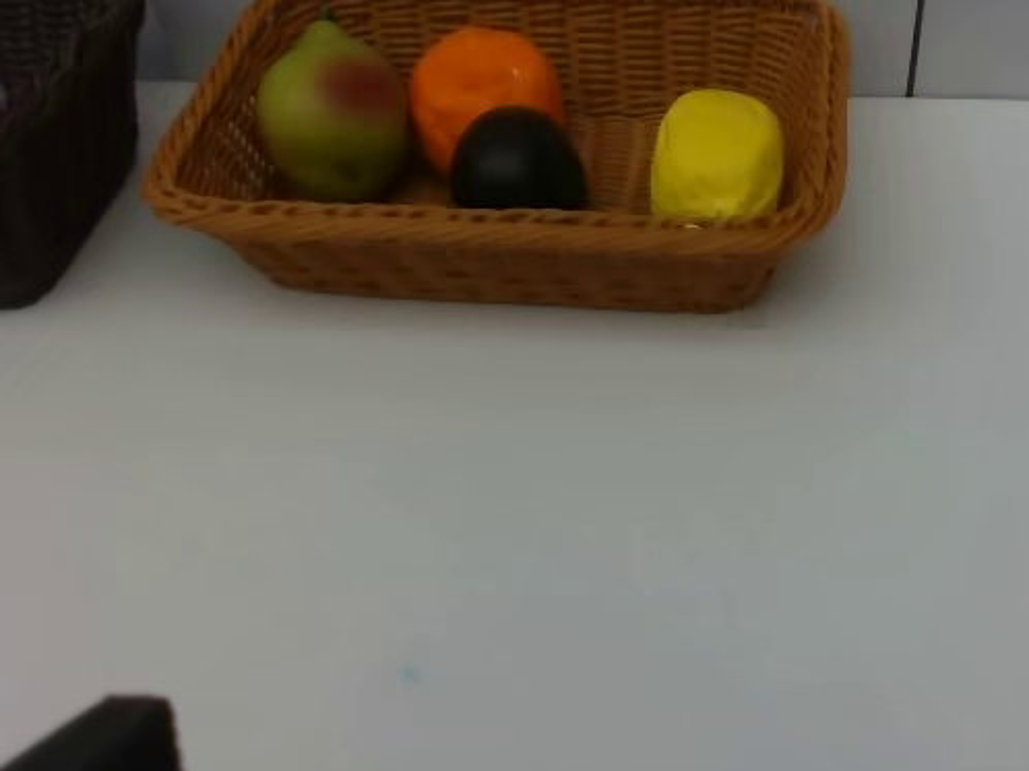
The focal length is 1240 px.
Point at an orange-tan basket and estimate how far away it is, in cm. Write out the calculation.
Location: (501, 255)
Edges: (161, 136), (847, 153)
Apparent size = sqrt((847 - 161)**2 + (153 - 136)**2) = 686 px
Real size ~ 29.3 cm
Depth = focal length * real size / apparent size = 1240 * 29.3 / 686 = 53.0 cm
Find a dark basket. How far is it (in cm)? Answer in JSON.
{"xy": [56, 120], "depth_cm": 54.0}
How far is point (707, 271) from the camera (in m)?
0.513
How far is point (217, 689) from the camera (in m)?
0.434
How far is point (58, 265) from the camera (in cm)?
58.2
